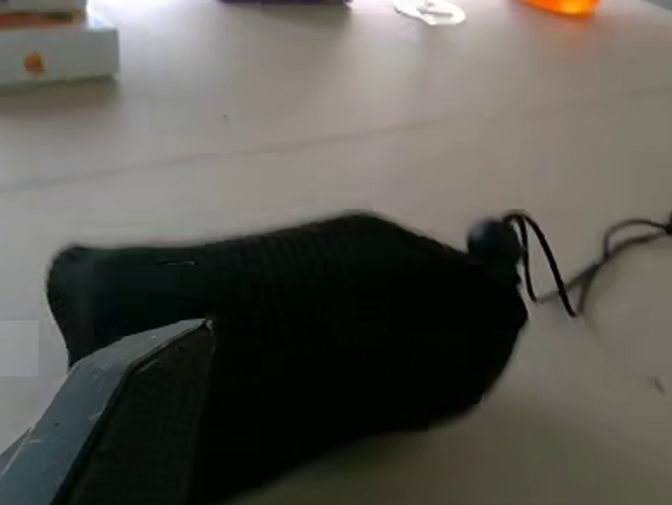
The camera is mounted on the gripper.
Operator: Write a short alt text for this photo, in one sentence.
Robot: A black drawstring pouch lies on a pale surface beside a gripper finger.
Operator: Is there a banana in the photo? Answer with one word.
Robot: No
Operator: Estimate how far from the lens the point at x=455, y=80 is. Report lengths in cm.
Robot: roughly 46.9 cm
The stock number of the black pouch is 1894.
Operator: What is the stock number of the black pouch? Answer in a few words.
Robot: 1894
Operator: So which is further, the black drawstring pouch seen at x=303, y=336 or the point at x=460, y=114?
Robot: the point at x=460, y=114
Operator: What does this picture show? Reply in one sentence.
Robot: A black pouch with a cord and a round toggle lies on a light-coloured surface, with a grey gripper finger in front of it and a few objects partly visible at the top edge.
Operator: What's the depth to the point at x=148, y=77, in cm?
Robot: roughly 39.5 cm
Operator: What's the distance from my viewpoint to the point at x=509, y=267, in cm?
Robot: roughly 18.6 cm
